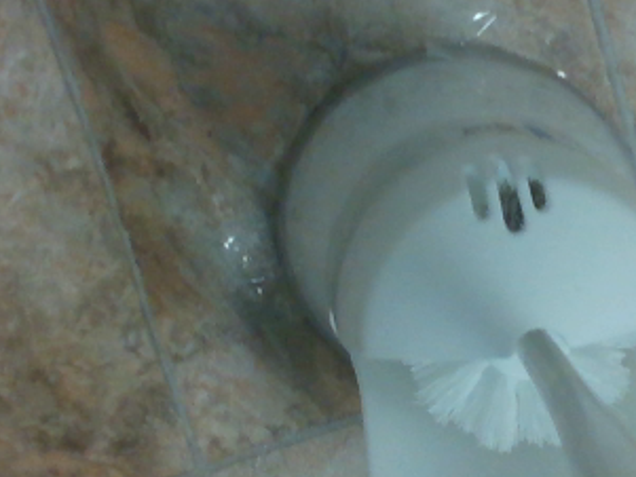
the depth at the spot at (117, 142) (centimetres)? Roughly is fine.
About 42 cm.

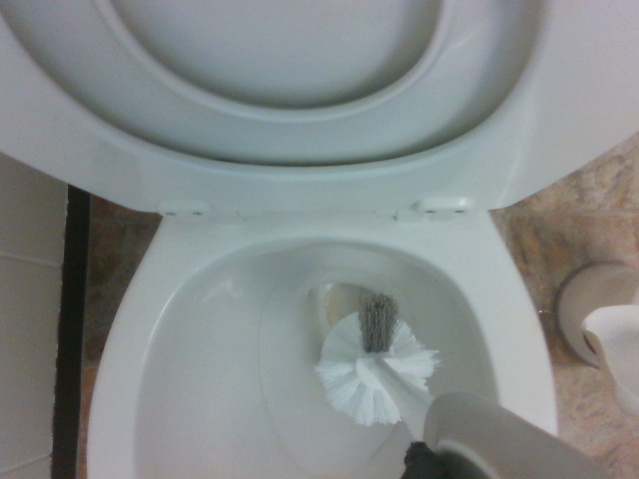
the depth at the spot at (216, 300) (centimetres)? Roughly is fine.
About 54 cm.

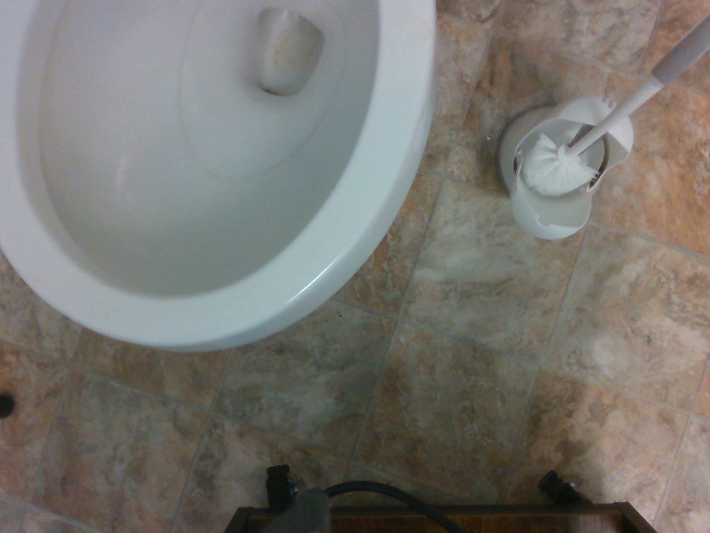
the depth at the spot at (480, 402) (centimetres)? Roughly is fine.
About 86 cm.

